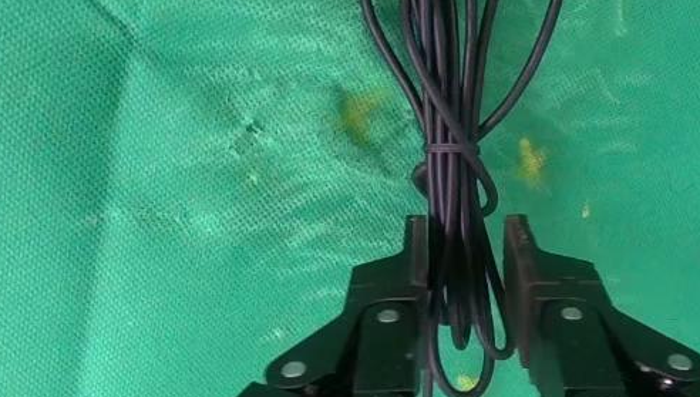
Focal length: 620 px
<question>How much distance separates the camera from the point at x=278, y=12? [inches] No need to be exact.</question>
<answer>The point at x=278, y=12 sits about 6 inches away.</answer>
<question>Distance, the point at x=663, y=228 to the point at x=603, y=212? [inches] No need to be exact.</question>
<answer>Somewhere around 1 inch.</answer>
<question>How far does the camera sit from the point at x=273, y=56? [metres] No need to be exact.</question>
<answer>Depth: 0.17 metres.</answer>
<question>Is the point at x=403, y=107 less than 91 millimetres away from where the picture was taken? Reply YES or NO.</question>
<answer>NO</answer>
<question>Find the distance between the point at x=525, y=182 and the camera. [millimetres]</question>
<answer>Estimated at 187 millimetres.</answer>
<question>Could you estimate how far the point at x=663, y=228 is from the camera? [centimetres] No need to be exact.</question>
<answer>The point at x=663, y=228 sits about 20 centimetres away.</answer>
